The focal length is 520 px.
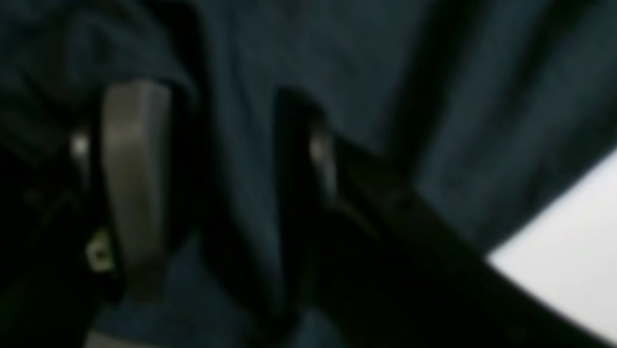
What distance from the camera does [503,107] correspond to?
16.3cm

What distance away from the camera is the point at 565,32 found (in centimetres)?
16.6

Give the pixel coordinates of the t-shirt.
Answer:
(228,201)

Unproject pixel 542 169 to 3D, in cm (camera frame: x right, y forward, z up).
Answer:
(6.9, 17.0, 0.2)

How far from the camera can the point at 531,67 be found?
16.4 centimetres

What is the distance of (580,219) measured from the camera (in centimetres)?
19.4

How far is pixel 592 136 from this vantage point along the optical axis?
0.175 m

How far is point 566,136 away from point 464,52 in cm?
4.3

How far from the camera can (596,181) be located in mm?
192

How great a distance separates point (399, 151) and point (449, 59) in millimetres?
30

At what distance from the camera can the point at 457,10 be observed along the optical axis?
0.157 meters

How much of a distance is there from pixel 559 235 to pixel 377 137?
0.081m

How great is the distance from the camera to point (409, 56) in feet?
0.506

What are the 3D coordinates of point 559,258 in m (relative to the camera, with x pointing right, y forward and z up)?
(0.083, 0.193, -0.029)

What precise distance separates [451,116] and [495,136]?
0.66 inches
